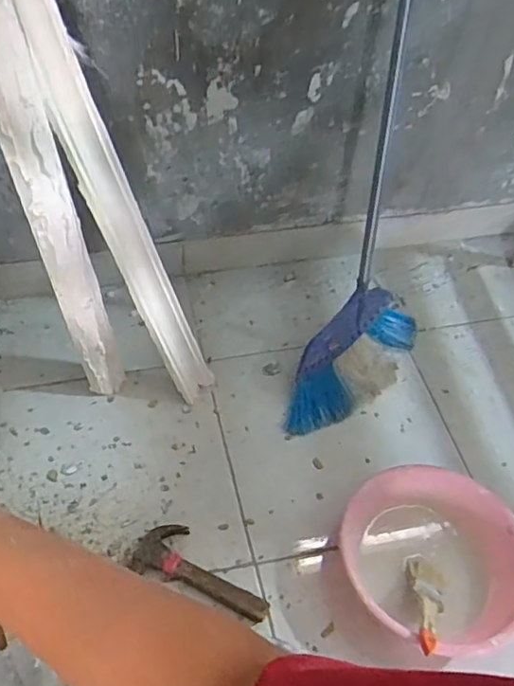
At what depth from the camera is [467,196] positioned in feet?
4.38

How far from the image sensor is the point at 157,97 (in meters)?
0.97

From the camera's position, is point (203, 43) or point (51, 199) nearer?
point (51, 199)

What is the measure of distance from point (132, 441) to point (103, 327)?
205 millimetres

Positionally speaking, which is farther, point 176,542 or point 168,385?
point 168,385

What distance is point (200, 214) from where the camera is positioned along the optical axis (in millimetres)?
1168

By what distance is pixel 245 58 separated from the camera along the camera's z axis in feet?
3.16

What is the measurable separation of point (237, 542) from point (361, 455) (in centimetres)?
27.5

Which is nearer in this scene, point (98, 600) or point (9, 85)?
point (98, 600)

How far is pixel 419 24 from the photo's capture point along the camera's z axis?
1013 mm

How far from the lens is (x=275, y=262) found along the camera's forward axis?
52.02 inches

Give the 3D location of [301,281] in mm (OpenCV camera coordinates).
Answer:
(90, -125, 1302)

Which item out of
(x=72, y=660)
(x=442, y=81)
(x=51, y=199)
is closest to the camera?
(x=72, y=660)

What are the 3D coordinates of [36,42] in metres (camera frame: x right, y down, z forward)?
(-0.266, -0.356, 0.726)

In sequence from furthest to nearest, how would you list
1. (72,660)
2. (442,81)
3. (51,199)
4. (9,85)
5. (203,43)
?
(442,81) > (203,43) > (51,199) > (9,85) > (72,660)

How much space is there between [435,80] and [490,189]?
34.6cm

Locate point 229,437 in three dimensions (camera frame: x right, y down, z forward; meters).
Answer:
(-0.051, 0.171, 1.053)

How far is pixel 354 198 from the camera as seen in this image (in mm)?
1229

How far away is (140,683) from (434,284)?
1140 millimetres

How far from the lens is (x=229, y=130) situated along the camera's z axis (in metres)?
1.05

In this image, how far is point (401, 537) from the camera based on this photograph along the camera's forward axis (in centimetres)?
92.3

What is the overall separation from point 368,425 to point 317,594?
331mm

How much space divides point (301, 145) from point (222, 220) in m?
0.20
